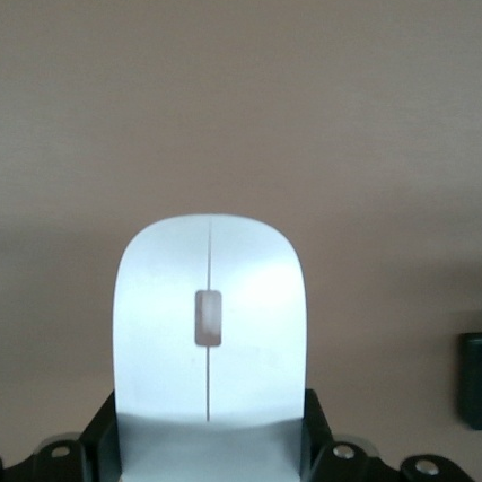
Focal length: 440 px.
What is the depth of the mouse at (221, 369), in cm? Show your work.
Real size ≈ 5.7 cm
Opposite edges: (114, 369), (305, 369)
Apparent size = 305 - 114 = 191 px
Depth = focal length × real size / apparent size = 440 × 5.7 / 191 = 13.1 cm
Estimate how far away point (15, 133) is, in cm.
33.9
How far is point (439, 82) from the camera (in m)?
0.334
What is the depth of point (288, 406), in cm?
13.1
